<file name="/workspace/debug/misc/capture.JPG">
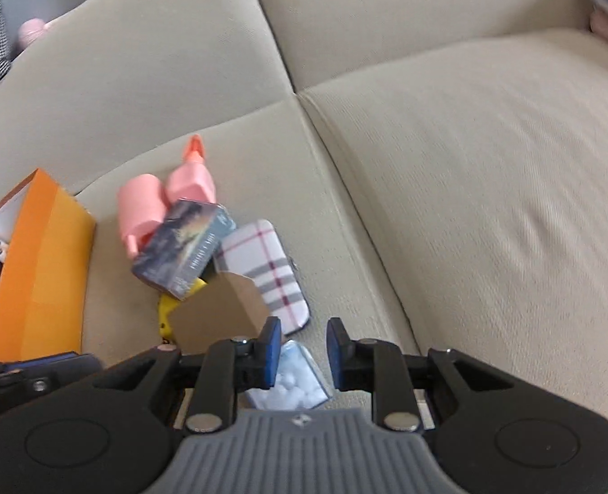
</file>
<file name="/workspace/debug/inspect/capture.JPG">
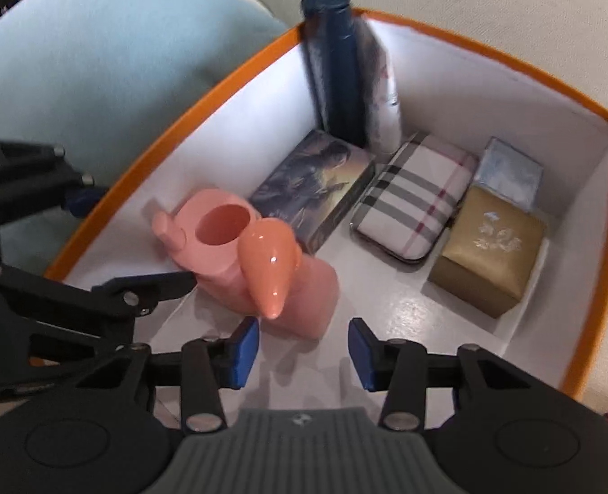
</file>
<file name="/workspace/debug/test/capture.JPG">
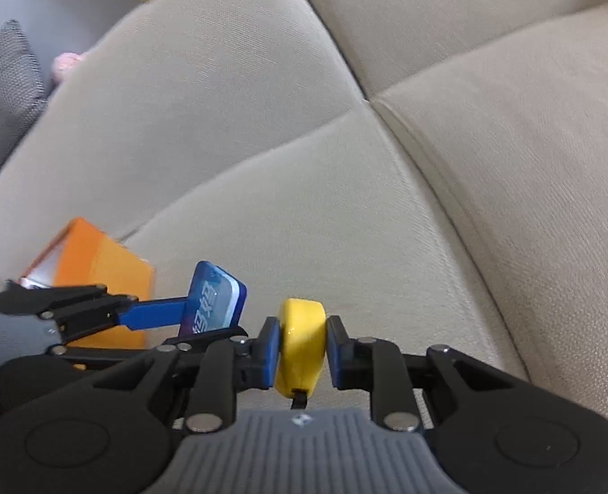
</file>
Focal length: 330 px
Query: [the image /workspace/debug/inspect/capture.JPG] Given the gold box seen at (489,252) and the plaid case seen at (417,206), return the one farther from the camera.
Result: The plaid case
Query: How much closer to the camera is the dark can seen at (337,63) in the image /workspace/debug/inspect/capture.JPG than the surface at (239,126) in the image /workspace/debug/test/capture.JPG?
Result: 20 cm
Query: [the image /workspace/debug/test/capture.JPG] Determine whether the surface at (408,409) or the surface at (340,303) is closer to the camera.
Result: The surface at (408,409)
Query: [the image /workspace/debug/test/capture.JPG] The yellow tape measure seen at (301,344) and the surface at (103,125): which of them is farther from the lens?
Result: The surface at (103,125)
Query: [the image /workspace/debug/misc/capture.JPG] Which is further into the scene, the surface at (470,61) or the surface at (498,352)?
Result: The surface at (470,61)
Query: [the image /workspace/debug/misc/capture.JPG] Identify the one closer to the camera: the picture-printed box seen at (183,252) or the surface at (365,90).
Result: The picture-printed box seen at (183,252)
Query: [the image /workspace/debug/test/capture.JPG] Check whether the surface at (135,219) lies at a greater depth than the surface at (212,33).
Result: Yes
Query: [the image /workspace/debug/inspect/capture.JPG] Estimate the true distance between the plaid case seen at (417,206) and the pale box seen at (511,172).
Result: 7 cm
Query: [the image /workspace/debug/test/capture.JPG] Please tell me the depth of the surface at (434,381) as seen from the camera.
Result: 8 cm
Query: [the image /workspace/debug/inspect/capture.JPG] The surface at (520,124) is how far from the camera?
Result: 17 cm
